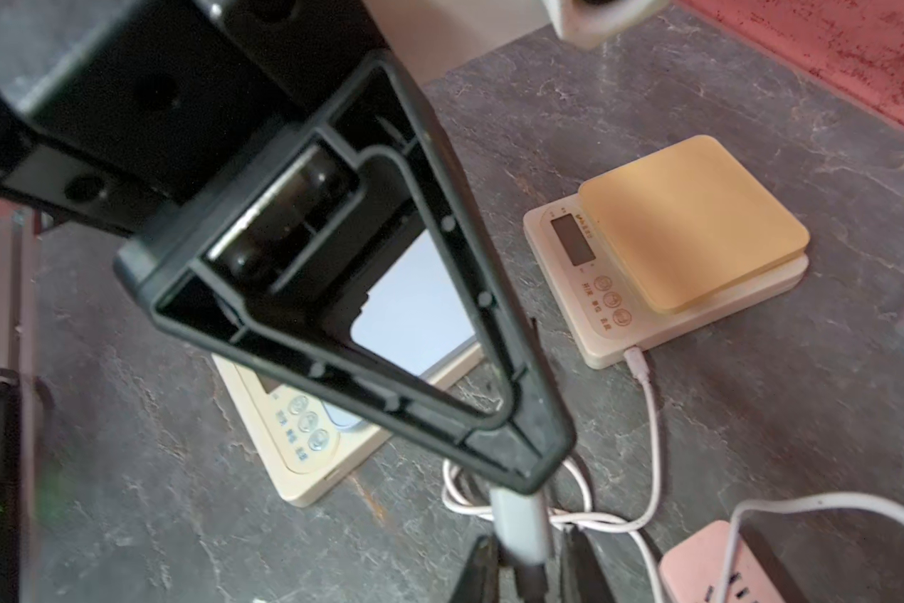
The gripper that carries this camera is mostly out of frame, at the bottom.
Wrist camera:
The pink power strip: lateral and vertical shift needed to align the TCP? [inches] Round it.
4 to the right, then 5 down

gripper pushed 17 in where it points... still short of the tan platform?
Nope

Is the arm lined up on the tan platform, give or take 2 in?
Nope

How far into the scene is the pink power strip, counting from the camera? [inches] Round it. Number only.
9

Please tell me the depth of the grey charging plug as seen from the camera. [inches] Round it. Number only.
4

